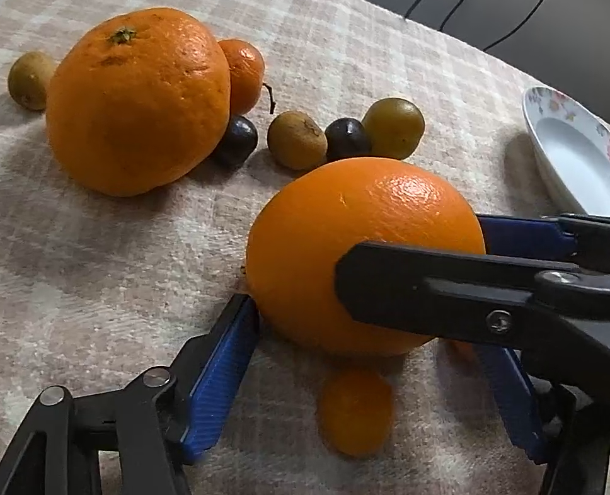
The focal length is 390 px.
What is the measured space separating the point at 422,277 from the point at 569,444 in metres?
0.05

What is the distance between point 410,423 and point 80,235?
0.448ft

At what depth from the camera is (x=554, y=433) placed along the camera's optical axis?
0.199 feet

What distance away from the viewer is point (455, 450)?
12.5 centimetres

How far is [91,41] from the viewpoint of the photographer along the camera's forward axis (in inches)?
4.13

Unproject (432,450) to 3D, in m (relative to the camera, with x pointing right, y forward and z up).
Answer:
(0.043, 0.123, -0.076)

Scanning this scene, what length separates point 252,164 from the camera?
169 millimetres

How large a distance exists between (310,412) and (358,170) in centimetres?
8.0

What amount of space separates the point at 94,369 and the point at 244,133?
109 mm

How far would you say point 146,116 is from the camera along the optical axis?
107 mm

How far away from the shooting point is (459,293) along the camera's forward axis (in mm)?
70

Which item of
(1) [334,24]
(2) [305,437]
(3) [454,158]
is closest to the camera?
(2) [305,437]

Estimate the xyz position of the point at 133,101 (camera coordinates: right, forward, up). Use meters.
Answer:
(-0.053, 0.103, 0.042)

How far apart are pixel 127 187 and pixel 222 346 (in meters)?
0.07

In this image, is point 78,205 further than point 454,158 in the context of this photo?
No

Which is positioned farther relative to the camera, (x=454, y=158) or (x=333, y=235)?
(x=454, y=158)

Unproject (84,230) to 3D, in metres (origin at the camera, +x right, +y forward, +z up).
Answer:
(-0.082, 0.127, 0.004)

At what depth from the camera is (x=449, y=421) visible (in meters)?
0.13

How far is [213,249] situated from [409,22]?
301 mm

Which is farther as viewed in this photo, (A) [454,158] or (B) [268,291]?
(A) [454,158]

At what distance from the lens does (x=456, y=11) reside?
0.42 m

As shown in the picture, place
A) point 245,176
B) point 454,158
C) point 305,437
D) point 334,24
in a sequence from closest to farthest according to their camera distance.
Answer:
point 305,437 < point 245,176 < point 454,158 < point 334,24

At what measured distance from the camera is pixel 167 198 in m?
0.14
